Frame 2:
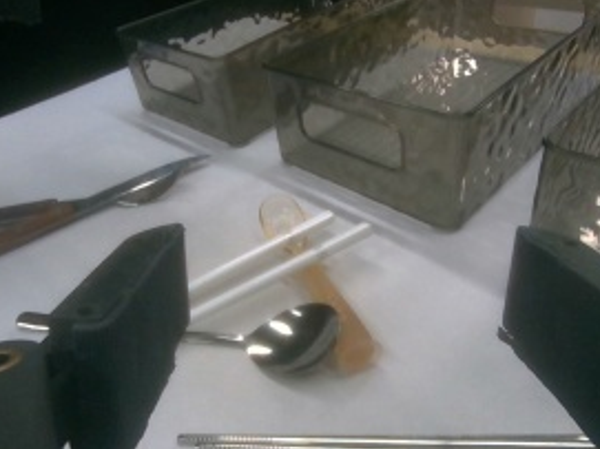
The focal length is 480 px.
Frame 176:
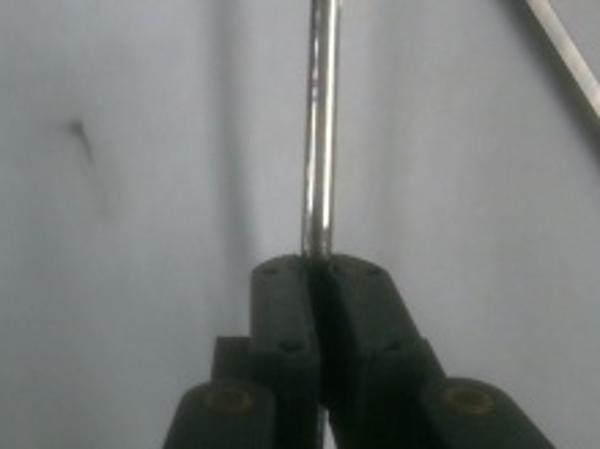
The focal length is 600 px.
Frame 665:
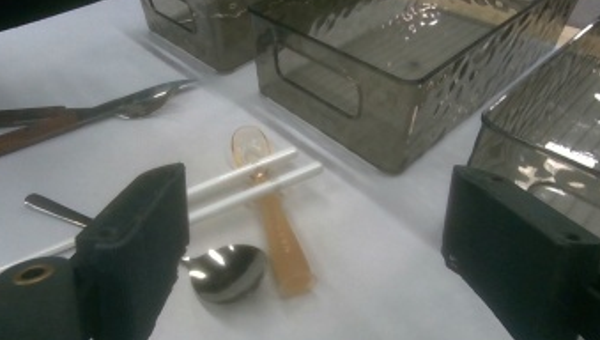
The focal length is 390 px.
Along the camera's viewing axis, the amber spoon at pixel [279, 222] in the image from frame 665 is 22.7 cm out.
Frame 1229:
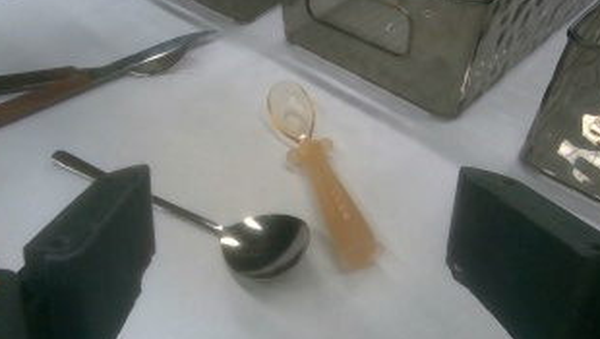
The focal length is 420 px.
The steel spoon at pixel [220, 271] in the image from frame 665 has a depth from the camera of 19.6 cm.
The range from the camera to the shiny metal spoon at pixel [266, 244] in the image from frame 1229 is 18.8 cm.
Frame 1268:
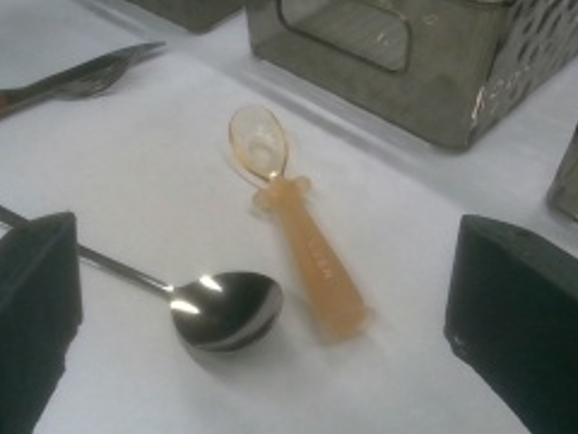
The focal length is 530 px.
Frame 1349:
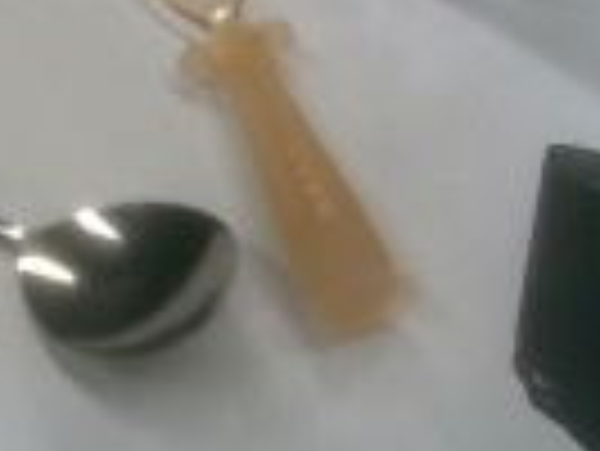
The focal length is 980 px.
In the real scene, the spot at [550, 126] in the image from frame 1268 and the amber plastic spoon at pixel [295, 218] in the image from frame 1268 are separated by 14.1 cm, point to point.
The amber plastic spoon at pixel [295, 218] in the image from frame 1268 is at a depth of 22.8 cm.
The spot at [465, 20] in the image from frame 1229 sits 21.1 cm from the camera.
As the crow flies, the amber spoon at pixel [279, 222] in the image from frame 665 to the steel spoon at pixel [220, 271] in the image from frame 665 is 4.7 cm.
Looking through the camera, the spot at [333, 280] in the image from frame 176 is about 9.4 cm away.
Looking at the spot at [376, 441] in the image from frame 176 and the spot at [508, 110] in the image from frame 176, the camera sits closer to the spot at [376, 441] in the image from frame 176.
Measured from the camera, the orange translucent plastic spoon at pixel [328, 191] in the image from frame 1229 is 21.8 cm away.
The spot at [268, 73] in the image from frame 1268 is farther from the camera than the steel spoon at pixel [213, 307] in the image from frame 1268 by 12.8 cm.
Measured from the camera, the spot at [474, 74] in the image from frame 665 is 26.5 cm away.
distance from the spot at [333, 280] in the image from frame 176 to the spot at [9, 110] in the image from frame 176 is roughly 8.6 cm
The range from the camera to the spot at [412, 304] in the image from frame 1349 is 20.3 cm.
